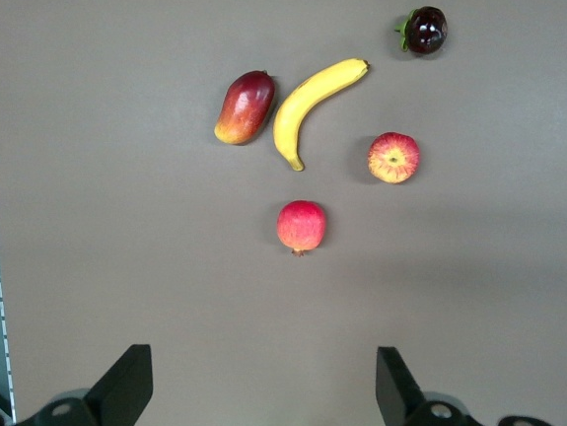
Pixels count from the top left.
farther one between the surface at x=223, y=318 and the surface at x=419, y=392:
the surface at x=223, y=318
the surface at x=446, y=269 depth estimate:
61.5 centimeters
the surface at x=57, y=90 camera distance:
66.5 centimeters
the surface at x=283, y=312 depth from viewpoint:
66.7 centimeters
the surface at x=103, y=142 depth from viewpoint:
66.8 centimeters
